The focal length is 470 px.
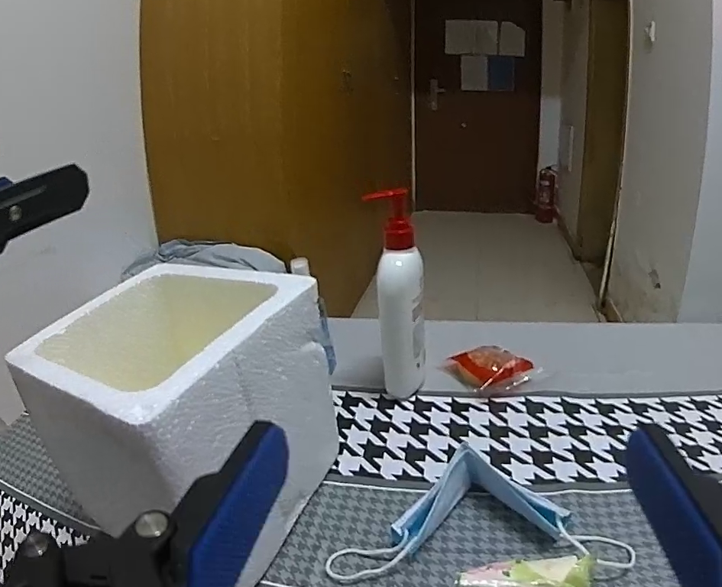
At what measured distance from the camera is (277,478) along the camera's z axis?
10.8 centimetres

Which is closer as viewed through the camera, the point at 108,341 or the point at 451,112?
the point at 108,341

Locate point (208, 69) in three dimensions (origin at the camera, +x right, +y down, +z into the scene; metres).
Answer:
(-0.542, -0.732, 1.387)

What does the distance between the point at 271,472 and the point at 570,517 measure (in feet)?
0.86

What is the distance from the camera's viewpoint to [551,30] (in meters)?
3.09

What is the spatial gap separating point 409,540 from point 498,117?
375.8 cm

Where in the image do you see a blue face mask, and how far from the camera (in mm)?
[462,478], 320 mm

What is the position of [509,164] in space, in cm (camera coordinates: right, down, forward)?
(120.2, -108.0, 364.7)

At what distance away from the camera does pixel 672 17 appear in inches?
43.64

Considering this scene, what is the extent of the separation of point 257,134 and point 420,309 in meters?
1.20

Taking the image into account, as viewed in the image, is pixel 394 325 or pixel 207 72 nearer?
pixel 394 325

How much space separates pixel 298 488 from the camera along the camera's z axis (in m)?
0.32

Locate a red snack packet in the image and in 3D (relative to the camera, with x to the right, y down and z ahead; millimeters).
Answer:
(488, 367), at (126, 74, 452)

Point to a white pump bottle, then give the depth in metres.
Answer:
[399,306], 0.417 metres

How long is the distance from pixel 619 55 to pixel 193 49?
2.19 meters

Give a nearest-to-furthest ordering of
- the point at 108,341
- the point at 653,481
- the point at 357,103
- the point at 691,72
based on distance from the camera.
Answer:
the point at 653,481 < the point at 108,341 < the point at 691,72 < the point at 357,103

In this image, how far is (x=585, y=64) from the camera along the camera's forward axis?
237.5cm

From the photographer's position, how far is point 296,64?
1436 millimetres

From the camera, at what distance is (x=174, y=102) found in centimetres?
146.3

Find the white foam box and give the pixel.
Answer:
(179,390)

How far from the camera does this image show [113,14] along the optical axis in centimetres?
122.4
